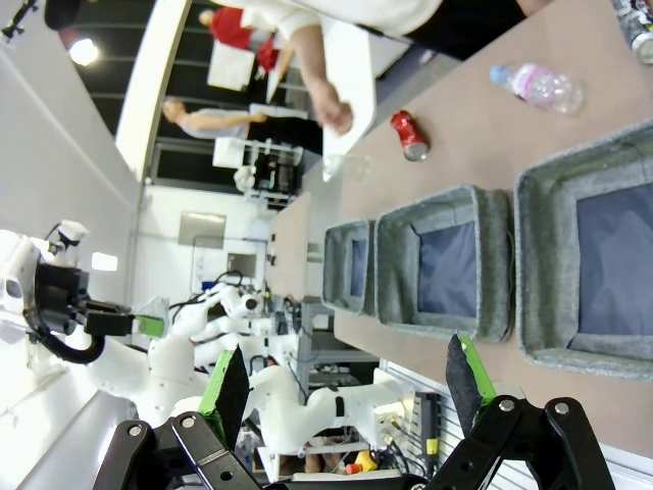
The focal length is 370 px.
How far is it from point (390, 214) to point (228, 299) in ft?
4.833

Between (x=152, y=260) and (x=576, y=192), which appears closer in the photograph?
(x=576, y=192)

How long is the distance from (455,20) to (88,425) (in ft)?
13.488

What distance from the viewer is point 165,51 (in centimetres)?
456.2

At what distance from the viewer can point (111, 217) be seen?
13.736 feet

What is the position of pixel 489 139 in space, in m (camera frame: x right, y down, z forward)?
(0.270, -0.193, 0.554)

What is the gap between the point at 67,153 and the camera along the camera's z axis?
8.527 ft

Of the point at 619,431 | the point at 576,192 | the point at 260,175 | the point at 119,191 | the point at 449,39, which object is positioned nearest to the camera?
the point at 619,431

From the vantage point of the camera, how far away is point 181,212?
227.21 inches

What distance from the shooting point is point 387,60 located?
2.539m

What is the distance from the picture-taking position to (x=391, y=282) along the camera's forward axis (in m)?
0.730

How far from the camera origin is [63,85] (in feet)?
7.164

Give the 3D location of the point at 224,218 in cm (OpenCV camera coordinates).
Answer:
(-164.7, -61.8, 598.9)

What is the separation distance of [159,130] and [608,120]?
6316 millimetres

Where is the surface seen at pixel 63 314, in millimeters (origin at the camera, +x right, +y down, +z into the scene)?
(-326, 73, 383)

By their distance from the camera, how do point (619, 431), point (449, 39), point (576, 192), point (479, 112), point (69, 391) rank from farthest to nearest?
point (69, 391), point (449, 39), point (479, 112), point (576, 192), point (619, 431)

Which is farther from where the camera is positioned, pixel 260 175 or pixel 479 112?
pixel 260 175

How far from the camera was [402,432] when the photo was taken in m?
0.929

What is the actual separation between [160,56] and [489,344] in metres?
5.718

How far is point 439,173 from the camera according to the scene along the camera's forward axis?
69.1 cm

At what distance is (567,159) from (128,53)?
19.233 ft

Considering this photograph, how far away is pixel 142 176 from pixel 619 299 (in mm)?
6043

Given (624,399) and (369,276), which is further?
(369,276)
